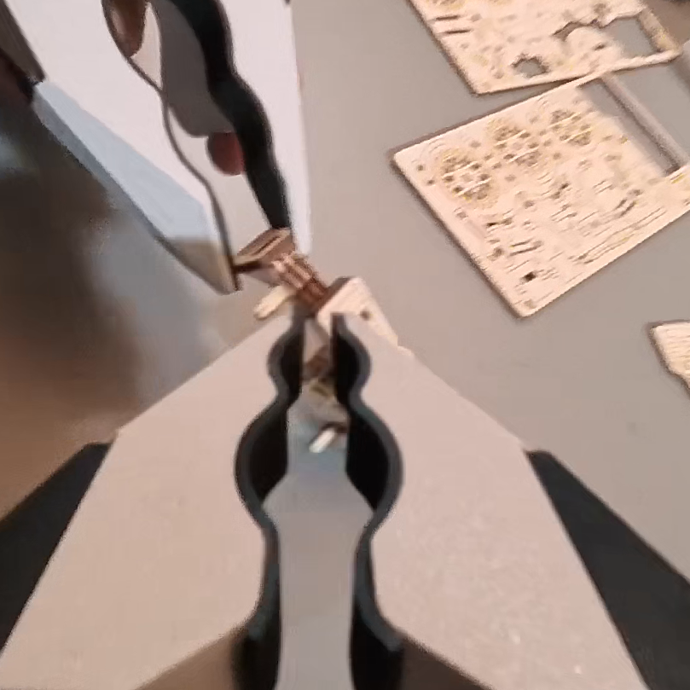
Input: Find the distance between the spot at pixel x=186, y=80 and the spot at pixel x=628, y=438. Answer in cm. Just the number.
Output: 20.9
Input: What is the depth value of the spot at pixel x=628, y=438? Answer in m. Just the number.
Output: 0.276
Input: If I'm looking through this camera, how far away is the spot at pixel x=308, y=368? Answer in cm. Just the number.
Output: 17.1
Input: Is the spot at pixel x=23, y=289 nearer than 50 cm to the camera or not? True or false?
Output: true
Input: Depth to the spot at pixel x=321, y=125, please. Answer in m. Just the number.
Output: 0.299
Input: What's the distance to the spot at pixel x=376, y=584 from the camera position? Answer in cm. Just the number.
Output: 7.4
